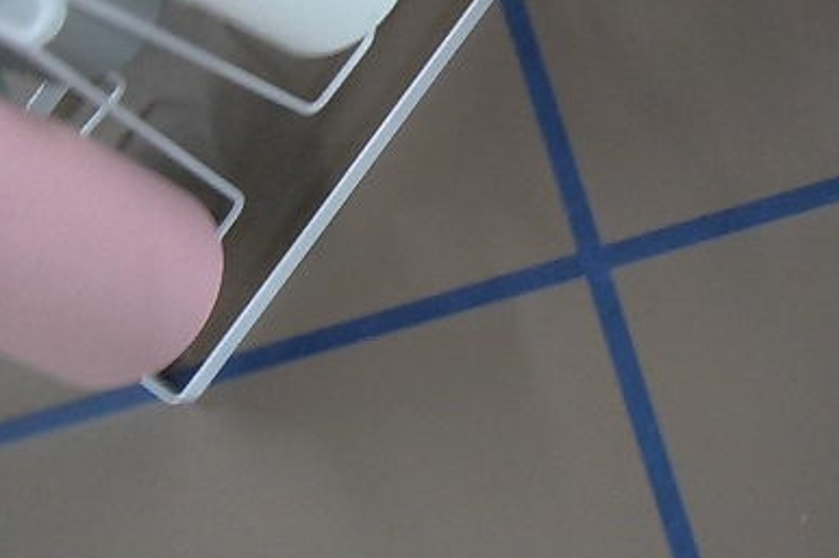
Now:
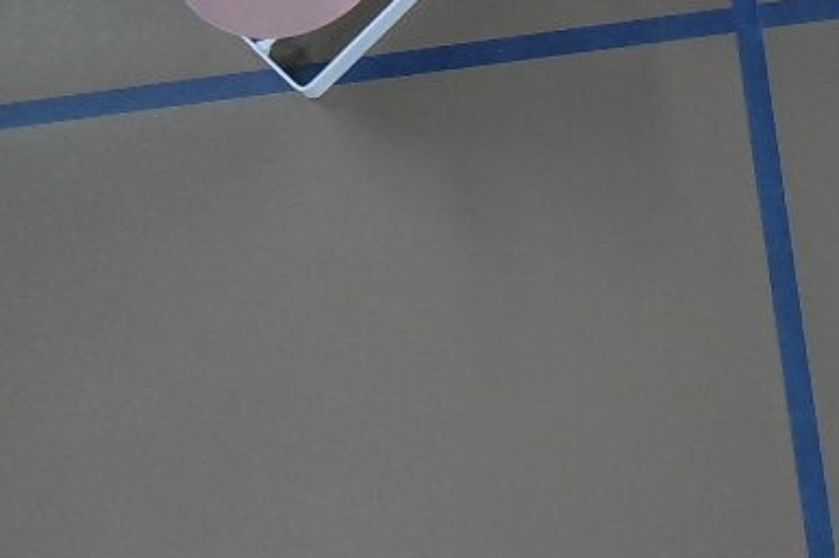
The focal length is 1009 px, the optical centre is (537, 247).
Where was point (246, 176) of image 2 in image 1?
[136, 490]
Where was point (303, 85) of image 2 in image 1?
[178, 393]
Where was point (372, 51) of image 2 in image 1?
[241, 348]
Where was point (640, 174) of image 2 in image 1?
[514, 432]
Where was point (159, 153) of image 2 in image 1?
[52, 479]
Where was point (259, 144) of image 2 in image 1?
[145, 456]
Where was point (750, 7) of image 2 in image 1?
[595, 250]
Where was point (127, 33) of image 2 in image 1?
[8, 366]
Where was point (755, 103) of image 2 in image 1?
[614, 343]
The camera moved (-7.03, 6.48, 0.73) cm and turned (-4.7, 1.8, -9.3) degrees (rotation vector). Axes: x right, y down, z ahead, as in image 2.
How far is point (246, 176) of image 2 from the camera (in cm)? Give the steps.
Match in image 1: (136, 490)
Lens distortion: small
Corrected for the turn = (136, 490) rotated by (4.7, -1.8, 9.3) degrees = (77, 337)
Disparity in x = 77 - 246 = -169 px
Pixels from centre = 77 - 537 = -460 px
Depth = (focal length * move right - pixels from centre * move ahead) / disparity = (1009 * (-7.03) - (-460) * 0.73) / (-169) = (-7093.27 - (-335.8)) / (-169) = -6757.47 / (-169) = 40.0 cm
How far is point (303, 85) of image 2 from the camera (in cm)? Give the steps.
Match in image 1: (178, 393)
Lens distortion: small
Corrected for the turn = (178, 393) rotated by (4.7, -1.8, 9.3) degrees = (132, 248)
Disparity in x = 132 - 303 = -171 px
Pixels from centre = 132 - 537 = -405 px
Depth = (focal length * move right - pixels from centre * move ahead) / disparity = (1009 * (-7.03) - (-405) * 0.73) / (-171) = (-7093.27 - (-295.65)) / (-171) = -6797.62 / (-171) = 39.8 cm
